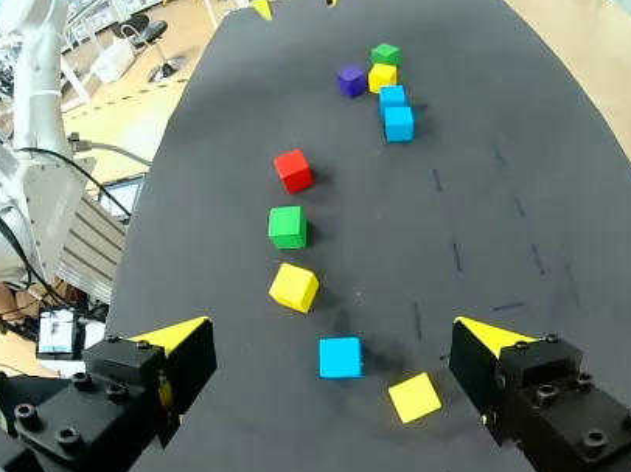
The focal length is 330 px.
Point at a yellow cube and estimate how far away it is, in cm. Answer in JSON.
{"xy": [294, 288], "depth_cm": 26.5}
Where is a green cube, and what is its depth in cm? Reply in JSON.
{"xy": [288, 219], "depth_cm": 30.3}
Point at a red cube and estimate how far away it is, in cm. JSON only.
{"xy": [291, 165], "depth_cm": 33.9}
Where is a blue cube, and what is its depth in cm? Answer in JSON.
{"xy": [339, 351], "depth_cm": 23.1}
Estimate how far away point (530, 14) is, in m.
2.099
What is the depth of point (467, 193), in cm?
33.0
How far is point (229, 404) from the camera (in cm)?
24.0
